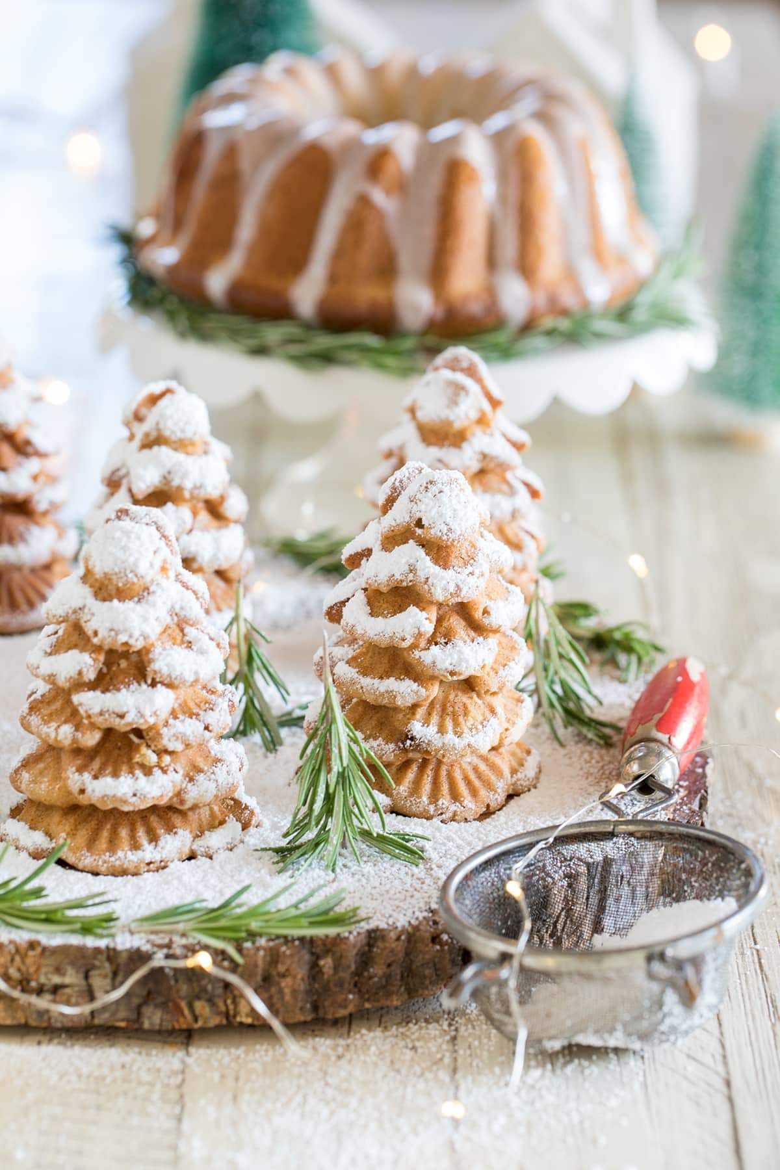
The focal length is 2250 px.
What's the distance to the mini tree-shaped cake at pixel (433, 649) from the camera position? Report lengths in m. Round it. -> 0.68m
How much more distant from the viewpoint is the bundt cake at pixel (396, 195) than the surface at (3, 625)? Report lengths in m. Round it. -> 0.12m
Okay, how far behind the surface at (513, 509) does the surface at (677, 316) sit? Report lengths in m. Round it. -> 0.19m
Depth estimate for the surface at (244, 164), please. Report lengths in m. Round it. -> 0.93m
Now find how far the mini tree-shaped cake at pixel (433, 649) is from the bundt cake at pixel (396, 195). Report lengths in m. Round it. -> 0.29m
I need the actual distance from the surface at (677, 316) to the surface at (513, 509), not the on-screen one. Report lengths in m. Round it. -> 0.22m
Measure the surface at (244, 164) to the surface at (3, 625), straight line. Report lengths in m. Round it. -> 0.25m
